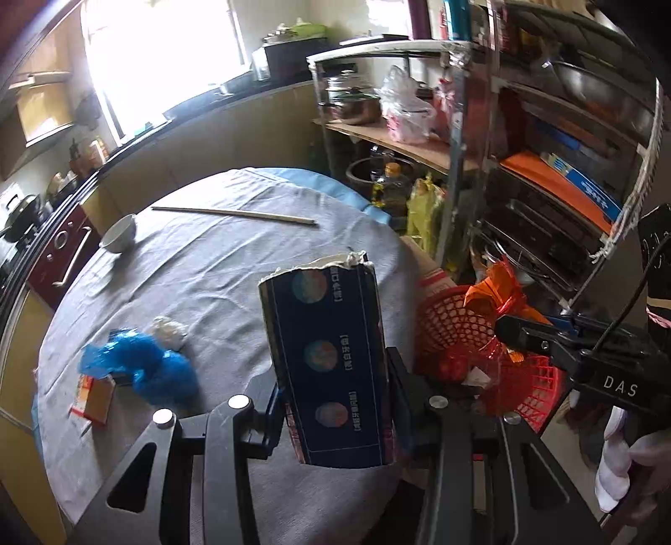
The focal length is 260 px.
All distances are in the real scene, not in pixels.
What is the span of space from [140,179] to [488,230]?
1702mm

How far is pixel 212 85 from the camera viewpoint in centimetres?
116.7

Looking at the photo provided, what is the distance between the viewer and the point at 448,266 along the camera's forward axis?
738mm

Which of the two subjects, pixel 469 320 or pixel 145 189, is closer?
pixel 469 320

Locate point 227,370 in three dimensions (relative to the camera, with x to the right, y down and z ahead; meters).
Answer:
(-0.118, 0.090, 0.255)

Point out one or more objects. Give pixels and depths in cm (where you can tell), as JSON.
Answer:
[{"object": "white bowl", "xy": [120, 233]}, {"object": "grey tablecloth", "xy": [218, 268], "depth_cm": 36.2}, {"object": "white crumpled wad", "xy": [170, 331], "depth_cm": 26.7}, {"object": "dark blue carton", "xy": [327, 361], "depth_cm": 8.5}, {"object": "basket", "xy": [457, 331], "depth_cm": 39.0}, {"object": "blue plastic bag", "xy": [143, 369], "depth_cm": 19.2}]

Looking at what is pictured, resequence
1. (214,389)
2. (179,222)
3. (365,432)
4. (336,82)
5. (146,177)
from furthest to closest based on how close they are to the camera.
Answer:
1. (146,177)
2. (336,82)
3. (179,222)
4. (214,389)
5. (365,432)

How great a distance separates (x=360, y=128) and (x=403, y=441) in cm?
92.0

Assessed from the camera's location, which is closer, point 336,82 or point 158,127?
point 336,82

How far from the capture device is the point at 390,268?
0.298 metres

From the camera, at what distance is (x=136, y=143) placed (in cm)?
96.0

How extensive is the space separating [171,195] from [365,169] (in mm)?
803

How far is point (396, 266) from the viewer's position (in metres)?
0.300

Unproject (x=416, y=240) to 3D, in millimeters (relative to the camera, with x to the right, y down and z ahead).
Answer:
(274, -161, 828)

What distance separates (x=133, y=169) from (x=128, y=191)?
0.141 m

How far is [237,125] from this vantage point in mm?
1202

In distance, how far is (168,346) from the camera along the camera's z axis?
26.5 cm

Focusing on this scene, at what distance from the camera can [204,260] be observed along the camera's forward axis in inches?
15.09
